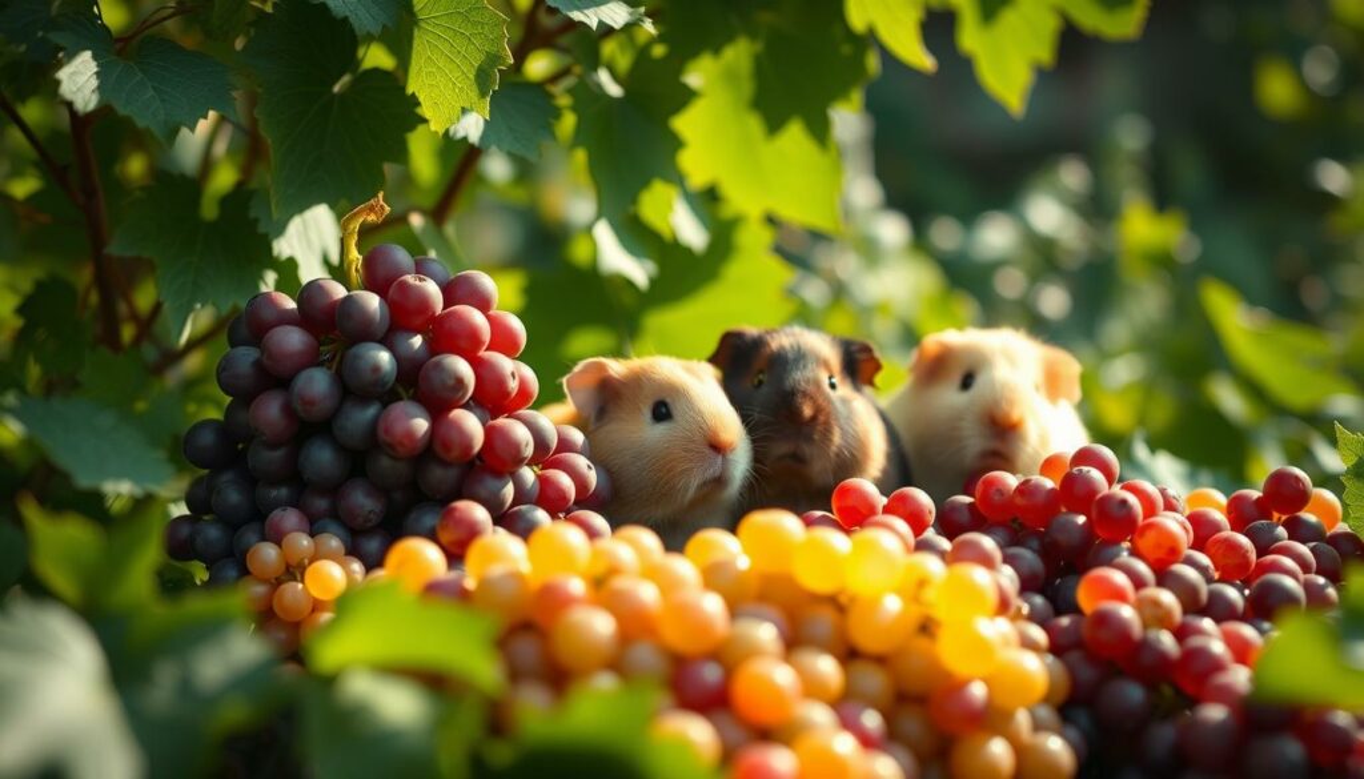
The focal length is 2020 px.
lens-to-guinea pig at pixel 985,406 distance (cm): 86.2
3D dist the grape stem at pixel 353,236 to the guinea pig at pixel 985,406 (cm): 29.6
the grape stem width (cm): 0.7
the grape stem depth estimate (cm): 70.7
the guinea pig at pixel 985,406 grip opening (cm): 8.3
